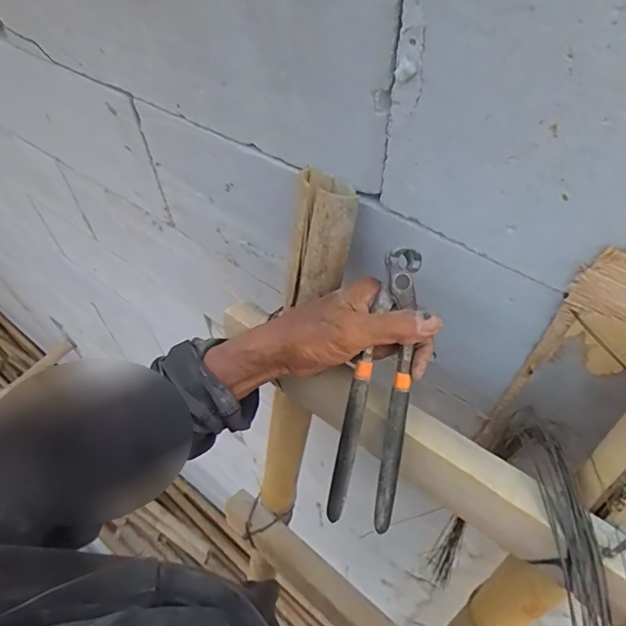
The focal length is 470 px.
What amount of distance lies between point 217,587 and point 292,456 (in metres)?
0.265

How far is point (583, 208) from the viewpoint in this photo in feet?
0.956

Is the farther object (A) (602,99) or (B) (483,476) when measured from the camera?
(B) (483,476)

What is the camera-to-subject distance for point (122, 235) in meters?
0.850

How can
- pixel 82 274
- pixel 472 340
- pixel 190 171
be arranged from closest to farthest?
pixel 472 340 → pixel 190 171 → pixel 82 274

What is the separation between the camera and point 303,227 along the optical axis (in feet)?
1.361

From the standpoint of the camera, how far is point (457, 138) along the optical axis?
1.035 ft

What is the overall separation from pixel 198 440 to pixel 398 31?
0.368 metres

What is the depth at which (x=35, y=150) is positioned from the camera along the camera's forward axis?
83.8cm

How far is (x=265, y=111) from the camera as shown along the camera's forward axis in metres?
0.421

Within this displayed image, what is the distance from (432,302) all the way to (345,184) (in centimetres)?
13.8

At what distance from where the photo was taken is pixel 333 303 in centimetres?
36.5

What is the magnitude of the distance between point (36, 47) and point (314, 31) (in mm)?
428

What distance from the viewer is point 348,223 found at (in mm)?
399

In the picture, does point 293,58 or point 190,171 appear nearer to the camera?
point 293,58

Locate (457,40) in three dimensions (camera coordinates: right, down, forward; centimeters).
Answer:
(8.4, -15.9, 27.3)

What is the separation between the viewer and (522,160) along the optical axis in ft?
0.971

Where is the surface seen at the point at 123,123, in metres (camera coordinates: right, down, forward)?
(-0.235, -0.235, 0.580)

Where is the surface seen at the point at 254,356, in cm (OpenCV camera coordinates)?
(-4.8, 3.6, 38.7)

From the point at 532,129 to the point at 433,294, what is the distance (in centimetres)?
18.5

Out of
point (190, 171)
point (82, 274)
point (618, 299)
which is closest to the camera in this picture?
point (618, 299)

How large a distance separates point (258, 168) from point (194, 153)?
104 mm
